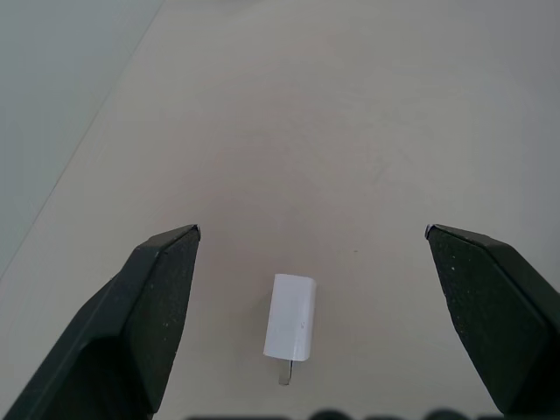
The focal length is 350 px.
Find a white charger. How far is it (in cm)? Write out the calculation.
Pixel: (292, 304)
Edges: (267, 327), (312, 333)
Size in pixels = sqrt((312 - 267)^2 + (333 - 327)^2) = 45 px
Physical size: about 2.6 cm
Depth = focal length * physical size / size in pixels = 350 * 2.6 / 45 = 20.2 cm
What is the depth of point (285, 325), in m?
0.185
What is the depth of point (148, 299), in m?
0.066
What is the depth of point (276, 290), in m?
0.191
